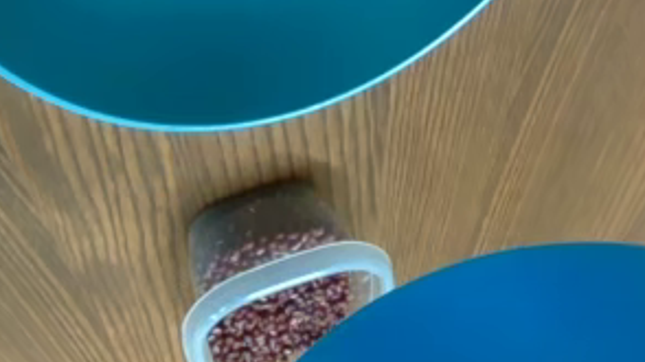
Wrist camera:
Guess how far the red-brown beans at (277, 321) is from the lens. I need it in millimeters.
423 mm or so.

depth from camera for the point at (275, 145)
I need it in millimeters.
380 mm.

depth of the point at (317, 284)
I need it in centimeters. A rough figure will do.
I'd say 42 cm.

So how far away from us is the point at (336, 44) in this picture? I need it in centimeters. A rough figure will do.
Close to 22 cm.

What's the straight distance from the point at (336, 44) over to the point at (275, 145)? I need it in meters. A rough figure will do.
Just about 0.17 m.

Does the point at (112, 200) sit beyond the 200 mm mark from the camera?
yes

